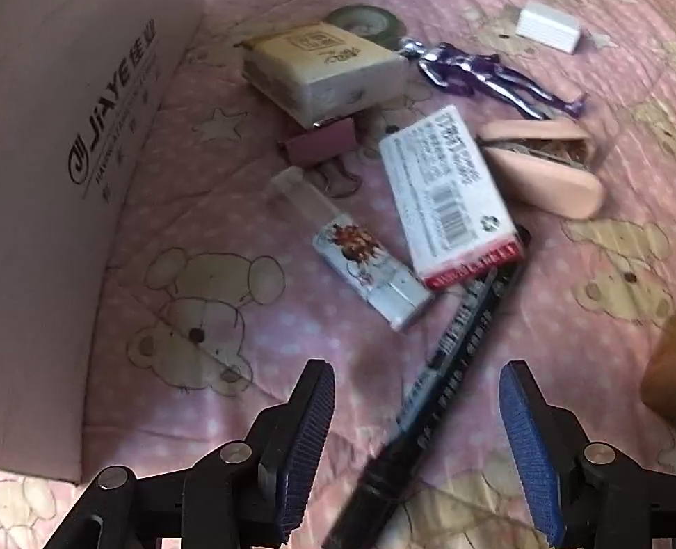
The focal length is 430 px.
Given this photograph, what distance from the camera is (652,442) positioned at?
0.119 metres

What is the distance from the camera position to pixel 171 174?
0.189m

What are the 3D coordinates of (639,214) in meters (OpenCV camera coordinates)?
(0.143, -0.028, 0.167)

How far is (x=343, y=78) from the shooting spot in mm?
170

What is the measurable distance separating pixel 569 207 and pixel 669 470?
0.119 m

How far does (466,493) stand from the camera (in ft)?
0.393

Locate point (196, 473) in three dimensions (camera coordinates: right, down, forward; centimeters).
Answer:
(-2.9, 3.8, 7.5)

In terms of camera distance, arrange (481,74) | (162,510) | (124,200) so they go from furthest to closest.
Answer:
(481,74) > (124,200) > (162,510)

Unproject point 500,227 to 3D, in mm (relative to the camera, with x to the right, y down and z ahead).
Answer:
(53, -16, 133)

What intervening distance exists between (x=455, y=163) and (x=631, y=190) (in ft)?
0.343

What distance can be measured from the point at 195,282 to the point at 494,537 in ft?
0.456

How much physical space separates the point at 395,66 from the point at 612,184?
0.121 meters

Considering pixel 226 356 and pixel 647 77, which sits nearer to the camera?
pixel 226 356

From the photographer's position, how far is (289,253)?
164 mm

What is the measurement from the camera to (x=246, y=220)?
0.569ft

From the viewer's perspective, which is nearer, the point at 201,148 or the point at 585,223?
the point at 585,223

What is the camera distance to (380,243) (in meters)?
0.156

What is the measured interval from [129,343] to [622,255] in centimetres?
20.8

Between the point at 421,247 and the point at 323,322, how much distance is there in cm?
4.3

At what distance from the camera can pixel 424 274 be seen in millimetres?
145

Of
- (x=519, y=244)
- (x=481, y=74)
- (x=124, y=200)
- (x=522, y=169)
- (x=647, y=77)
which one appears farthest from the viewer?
(x=647, y=77)

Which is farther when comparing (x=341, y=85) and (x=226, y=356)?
(x=341, y=85)

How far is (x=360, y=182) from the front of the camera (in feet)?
0.593
